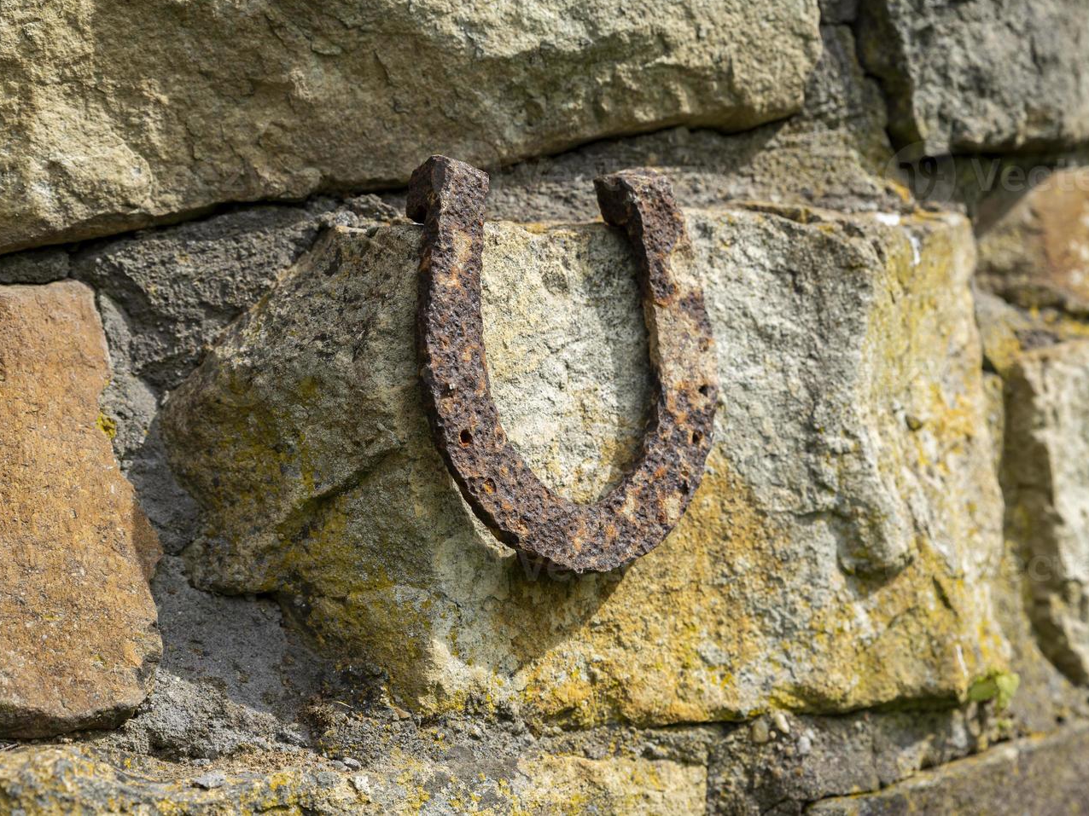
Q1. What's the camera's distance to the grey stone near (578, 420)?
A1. 22.4 in.

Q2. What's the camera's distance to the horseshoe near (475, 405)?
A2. 20.9 in.

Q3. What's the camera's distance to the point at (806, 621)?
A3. 23.4 in.

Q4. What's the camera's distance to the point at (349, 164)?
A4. 22.9 in.

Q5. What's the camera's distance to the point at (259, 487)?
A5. 21.8 in.

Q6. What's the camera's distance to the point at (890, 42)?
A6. 25.8 in.

